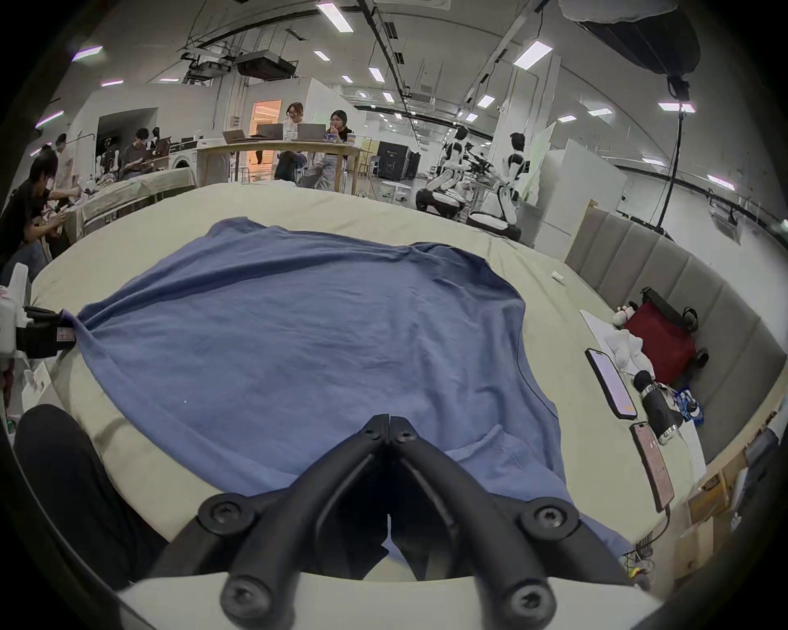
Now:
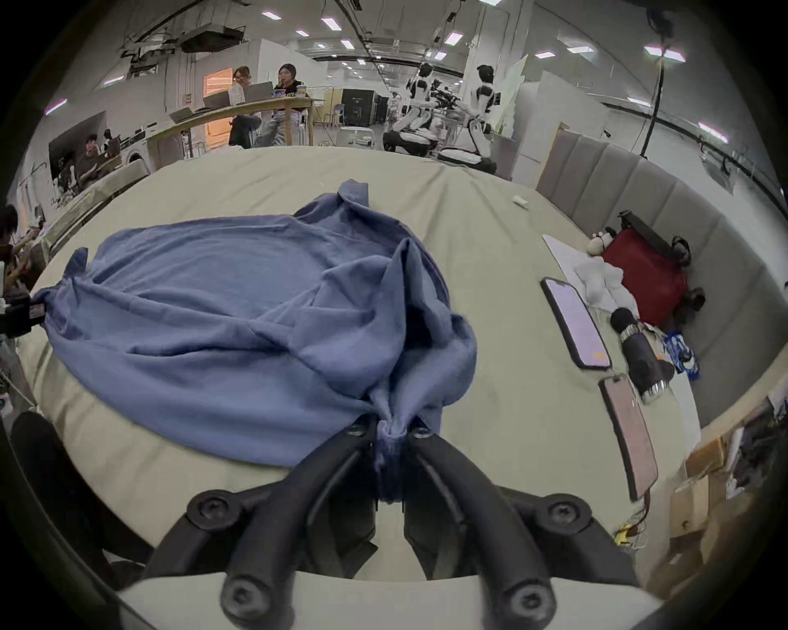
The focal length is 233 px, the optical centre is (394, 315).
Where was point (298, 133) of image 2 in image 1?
[342, 179]
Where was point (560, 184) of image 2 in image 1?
[588, 259]
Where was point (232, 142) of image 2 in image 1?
[277, 175]
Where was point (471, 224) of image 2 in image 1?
[530, 300]
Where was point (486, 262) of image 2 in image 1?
[548, 335]
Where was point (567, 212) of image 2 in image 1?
[593, 285]
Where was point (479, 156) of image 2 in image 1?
[506, 222]
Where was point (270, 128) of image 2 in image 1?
[316, 170]
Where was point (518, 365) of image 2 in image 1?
[582, 414]
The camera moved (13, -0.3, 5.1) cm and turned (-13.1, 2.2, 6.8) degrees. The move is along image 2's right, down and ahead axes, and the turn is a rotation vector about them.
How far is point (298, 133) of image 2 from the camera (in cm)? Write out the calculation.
Same point in image 1: (342, 179)
Lens distortion: too large to triangulate
Depth ≈ 196.0 cm
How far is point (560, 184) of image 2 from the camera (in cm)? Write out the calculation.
Same point in image 1: (588, 259)
Lens distortion: too large to triangulate
Depth ≈ 68.5 cm
